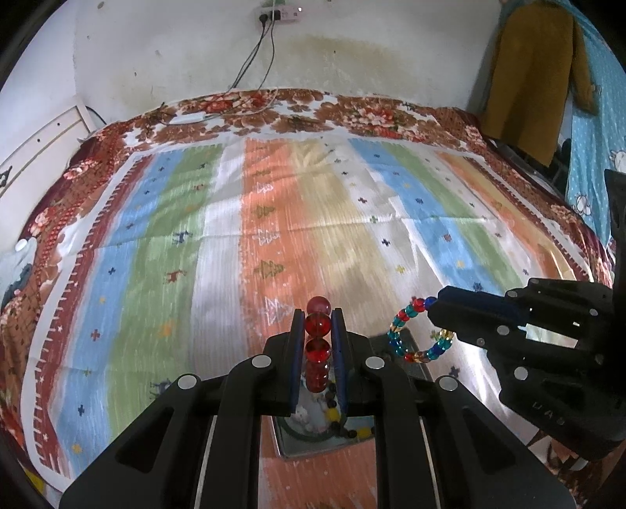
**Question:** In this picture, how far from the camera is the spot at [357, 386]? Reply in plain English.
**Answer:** The range from the camera to the spot at [357, 386] is 69 millimetres.

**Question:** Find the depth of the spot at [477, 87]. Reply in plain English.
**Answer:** The distance between the camera and the spot at [477, 87] comes out to 880 millimetres.

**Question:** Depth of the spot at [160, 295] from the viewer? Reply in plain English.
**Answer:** From where the picture was taken, the spot at [160, 295] is about 273 millimetres away.

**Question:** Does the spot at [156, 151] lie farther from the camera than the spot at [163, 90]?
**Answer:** No

